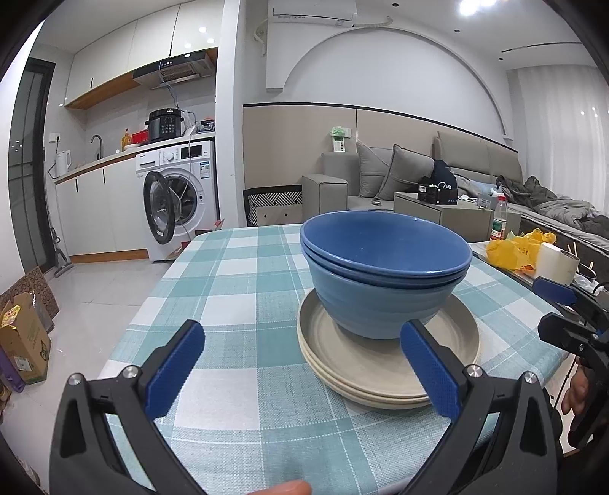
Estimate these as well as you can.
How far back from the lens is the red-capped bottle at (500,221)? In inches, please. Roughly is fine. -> approximately 28 inches
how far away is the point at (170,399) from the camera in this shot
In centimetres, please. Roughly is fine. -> approximately 7 centimetres
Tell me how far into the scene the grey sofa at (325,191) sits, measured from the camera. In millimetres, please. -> approximately 1334 millimetres
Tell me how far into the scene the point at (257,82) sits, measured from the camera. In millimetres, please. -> approximately 1683 millimetres
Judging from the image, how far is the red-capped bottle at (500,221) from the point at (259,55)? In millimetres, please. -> approximately 2262 millimetres
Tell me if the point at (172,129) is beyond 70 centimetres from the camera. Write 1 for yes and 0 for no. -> 1
